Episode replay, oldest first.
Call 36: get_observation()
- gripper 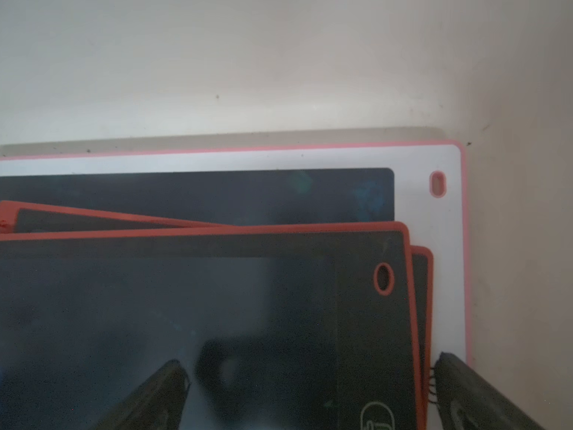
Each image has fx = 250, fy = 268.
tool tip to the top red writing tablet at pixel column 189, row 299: 5.1 cm
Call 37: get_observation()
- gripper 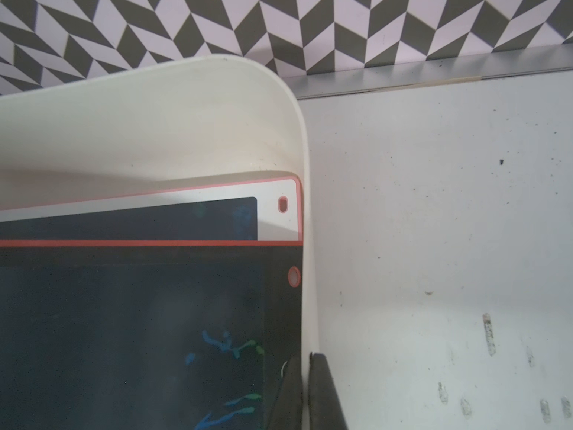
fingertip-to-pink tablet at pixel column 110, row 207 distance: 15.1 cm
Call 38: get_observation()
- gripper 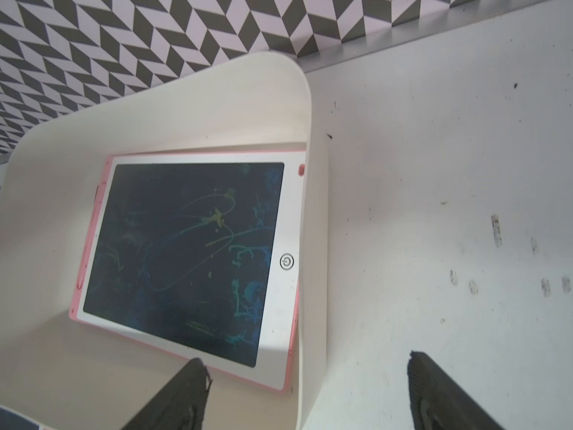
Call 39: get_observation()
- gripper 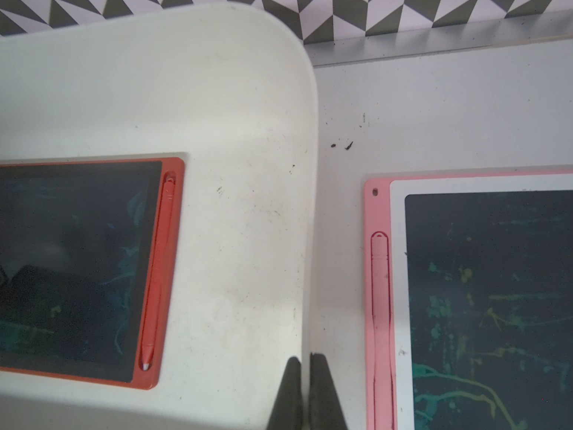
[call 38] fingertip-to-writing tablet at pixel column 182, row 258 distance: 18.4 cm
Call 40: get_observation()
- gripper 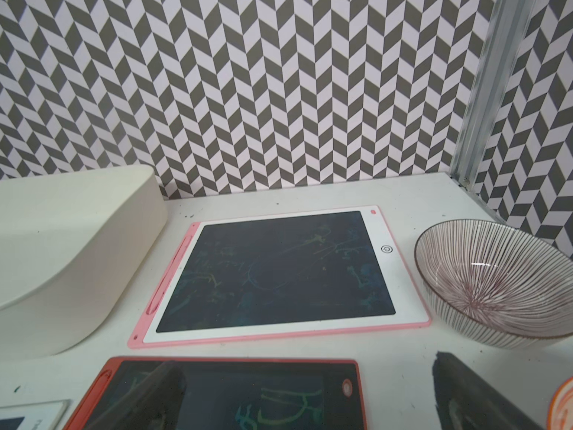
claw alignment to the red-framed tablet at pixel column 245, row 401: 3.1 cm to the left, 10.9 cm down
